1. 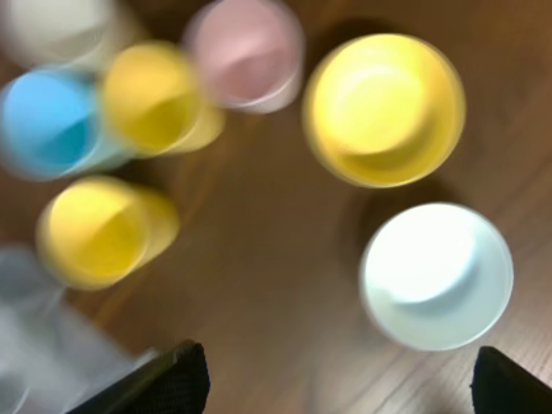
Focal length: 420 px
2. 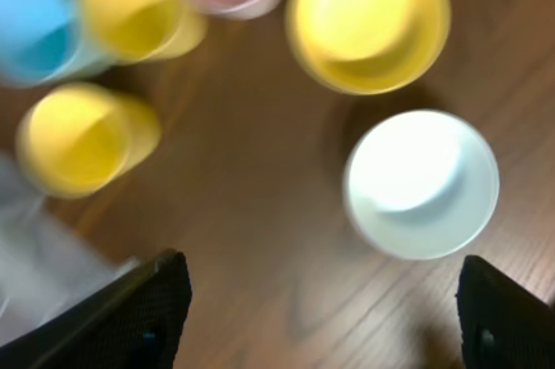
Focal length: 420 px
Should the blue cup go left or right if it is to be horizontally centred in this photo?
right
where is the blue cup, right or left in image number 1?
left
